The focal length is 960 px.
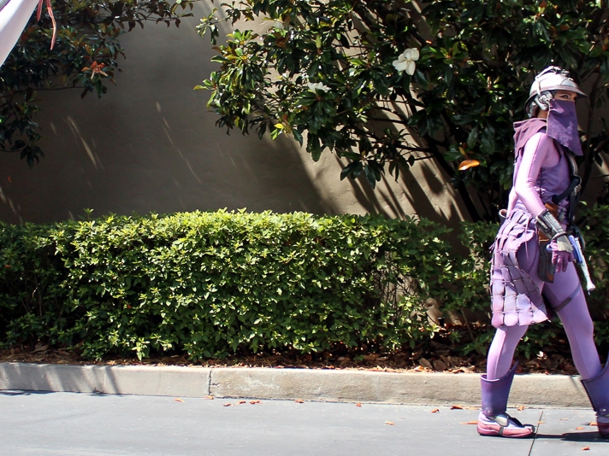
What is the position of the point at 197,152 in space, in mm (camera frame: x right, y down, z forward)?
(-1008, -711, 8968)

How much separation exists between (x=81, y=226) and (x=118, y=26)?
2241 mm

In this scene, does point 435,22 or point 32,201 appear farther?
point 32,201

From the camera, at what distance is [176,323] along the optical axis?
697 centimetres

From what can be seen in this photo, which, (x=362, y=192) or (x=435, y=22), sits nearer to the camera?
(x=435, y=22)

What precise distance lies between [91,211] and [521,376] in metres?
4.68

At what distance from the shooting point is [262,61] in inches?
279

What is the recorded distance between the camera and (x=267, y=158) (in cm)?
877

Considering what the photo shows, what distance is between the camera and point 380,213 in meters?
8.54

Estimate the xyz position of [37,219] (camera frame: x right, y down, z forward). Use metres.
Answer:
(-2.65, -0.09, 9.47)

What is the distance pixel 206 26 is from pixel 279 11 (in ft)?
4.99

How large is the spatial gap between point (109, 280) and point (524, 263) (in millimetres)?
3263

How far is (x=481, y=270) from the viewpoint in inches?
262

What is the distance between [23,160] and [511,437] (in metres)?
6.05

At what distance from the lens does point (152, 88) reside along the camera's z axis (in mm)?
9115

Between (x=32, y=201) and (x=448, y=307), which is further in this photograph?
(x=32, y=201)

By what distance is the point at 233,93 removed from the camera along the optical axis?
7.16m

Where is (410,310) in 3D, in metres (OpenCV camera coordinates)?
(0.73, 0.57, 6.68)

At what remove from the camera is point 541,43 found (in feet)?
20.8

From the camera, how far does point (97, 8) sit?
8.40 meters

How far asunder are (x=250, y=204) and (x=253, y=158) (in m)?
0.43
